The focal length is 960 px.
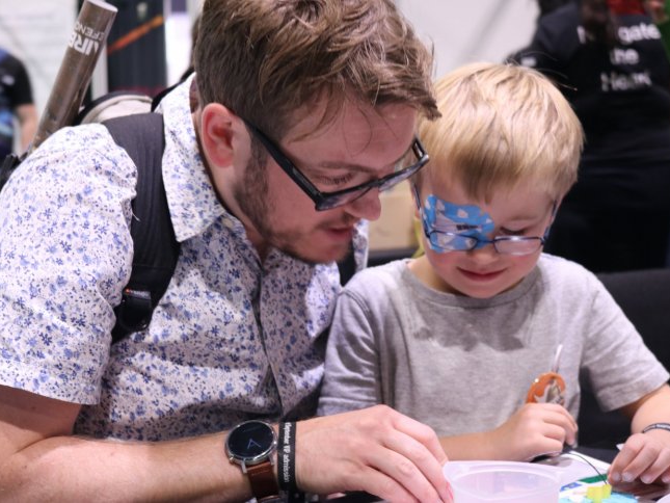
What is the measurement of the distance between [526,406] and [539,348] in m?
0.22

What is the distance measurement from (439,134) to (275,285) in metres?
0.36

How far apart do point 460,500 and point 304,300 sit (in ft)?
1.61

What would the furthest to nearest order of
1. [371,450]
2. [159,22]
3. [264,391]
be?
1. [159,22]
2. [264,391]
3. [371,450]

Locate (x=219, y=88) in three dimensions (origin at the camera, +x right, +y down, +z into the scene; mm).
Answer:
(-159, -225, 1326)

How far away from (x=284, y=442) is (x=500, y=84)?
0.72m

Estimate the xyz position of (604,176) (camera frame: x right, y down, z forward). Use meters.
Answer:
(0.91, -0.25, 3.26)

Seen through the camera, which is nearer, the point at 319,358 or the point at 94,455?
the point at 94,455

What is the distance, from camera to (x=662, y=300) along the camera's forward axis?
198 cm

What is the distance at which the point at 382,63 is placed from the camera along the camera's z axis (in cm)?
126

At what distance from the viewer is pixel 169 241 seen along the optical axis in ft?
4.40

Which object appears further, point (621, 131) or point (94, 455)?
point (621, 131)

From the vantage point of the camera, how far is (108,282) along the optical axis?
124 cm

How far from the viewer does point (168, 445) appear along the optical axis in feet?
4.25

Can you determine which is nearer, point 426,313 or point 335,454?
point 335,454

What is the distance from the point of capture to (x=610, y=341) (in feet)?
5.50

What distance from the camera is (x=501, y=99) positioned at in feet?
5.19

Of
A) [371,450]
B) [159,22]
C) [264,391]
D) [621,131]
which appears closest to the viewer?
[371,450]

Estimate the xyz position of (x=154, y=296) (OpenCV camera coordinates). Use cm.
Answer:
(-25, 6, 133)

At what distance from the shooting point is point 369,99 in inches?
49.5

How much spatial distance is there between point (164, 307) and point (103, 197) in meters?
0.18

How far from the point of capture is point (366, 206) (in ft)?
4.43

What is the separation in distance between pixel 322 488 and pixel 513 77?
78cm
